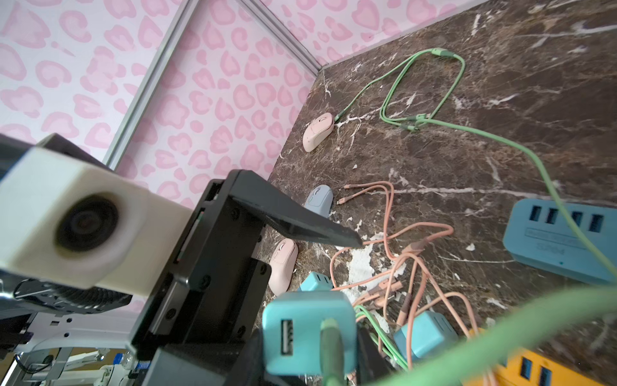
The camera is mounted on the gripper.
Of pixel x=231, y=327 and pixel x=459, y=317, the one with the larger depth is pixel x=459, y=317.
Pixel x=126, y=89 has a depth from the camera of 569mm.
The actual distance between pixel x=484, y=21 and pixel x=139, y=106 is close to 742mm.
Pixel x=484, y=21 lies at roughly 326mm from the camera.
